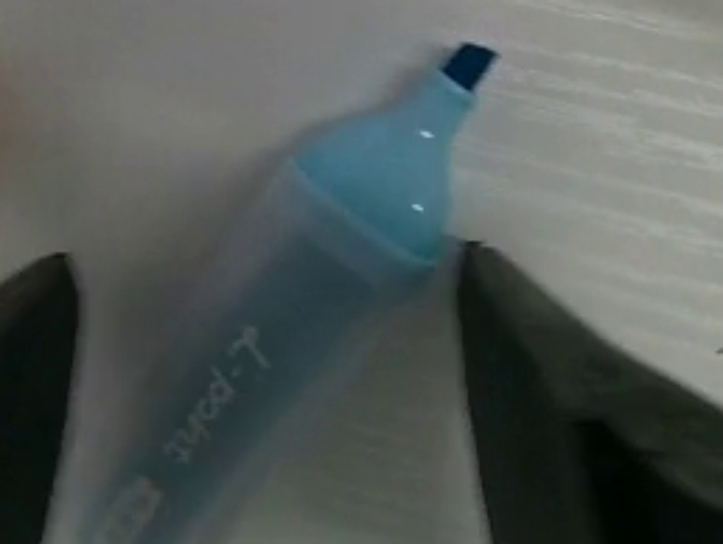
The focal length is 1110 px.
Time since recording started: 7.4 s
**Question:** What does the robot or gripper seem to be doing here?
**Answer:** It seems to be positioning its open fingers around an uncapped marker, perhaps to pick it up.

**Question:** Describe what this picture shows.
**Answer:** A blue highlighter with its dark chisel tip exposed lies on a pale, grained surface between two dark gripper fingers.

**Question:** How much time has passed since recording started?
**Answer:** 7.4 seconds have passed since recording started.

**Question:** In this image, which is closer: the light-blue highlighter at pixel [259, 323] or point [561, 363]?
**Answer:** When the light-blue highlighter at pixel [259, 323] and point [561, 363] are compared by distance to the camera, the closer is point [561, 363].

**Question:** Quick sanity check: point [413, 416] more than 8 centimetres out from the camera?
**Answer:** Yep.

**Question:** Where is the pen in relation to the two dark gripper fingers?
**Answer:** Between them

